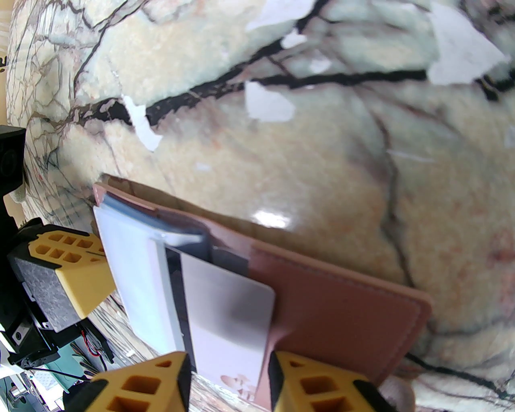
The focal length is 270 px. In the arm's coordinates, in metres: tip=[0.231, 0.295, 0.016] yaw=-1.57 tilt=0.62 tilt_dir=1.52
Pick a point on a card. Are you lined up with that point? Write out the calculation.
Card: at (229, 305)
Going straight down, the gripper lands at: (244, 335)
Offset right in the image ≈ -0.007 m
Offset up in the image ≈ 0.013 m
Image right, in the arm's axes = (cos(yaw), sin(yaw)) = (cos(-1.57), sin(-1.57)) = (0.001, -1.000)
Image up, in the arm's axes = (-sin(yaw), cos(yaw)) = (1.000, 0.001)
Move = offset right * image right + offset up * image up = -0.007 * (0.001, -1.000) + 0.013 * (1.000, 0.001) = (0.013, 0.007) m
Goal = tip + move = (0.231, 0.295) + (0.013, 0.007) = (0.244, 0.302) m
Length of the move = sqrt(0.013^2 + 0.007^2) = 0.015 m
Lined up (within 0.02 m)? 0.015 < 0.02, so yes
